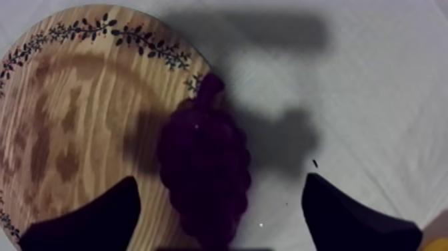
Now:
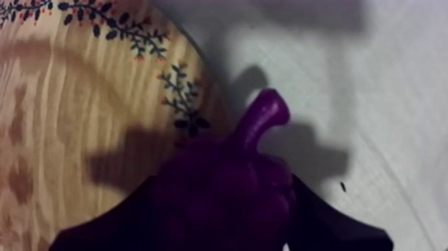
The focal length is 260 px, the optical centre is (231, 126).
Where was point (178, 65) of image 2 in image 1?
[197, 75]
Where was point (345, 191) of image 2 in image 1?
[316, 167]
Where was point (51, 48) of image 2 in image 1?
[104, 61]
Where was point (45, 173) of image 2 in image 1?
[91, 154]
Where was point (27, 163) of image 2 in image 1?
[76, 147]
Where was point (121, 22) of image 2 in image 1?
[158, 46]
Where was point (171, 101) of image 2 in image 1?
[192, 98]
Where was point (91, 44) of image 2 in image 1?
[136, 60]
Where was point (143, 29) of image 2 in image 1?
[173, 51]
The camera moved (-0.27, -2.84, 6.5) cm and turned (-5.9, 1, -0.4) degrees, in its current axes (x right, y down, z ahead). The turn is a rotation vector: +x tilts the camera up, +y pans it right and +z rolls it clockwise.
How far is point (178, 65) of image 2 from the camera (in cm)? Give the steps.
Match in image 1: (197, 75)
Lens distortion: small
Without the rotation = (197, 75) rotated by (5.9, -1, 0.4) degrees = (192, 46)
Shift in y = 46 - 65 = -19 px
Pixels from centre = 46 - 126 = -80 px
Depth = (focal length * move down - pixels from centre * move ahead) / shift = (260 * (-2.84) - (-80) * 6.5) / (-19) = (-738.4 - (-520)) / (-19) = -218.4 / (-19) = 11.5 cm
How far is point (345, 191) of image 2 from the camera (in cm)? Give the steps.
Match in image 1: (316, 167)
Lens distortion: too large to triangulate
Estimated depth ≈ 15.2 cm
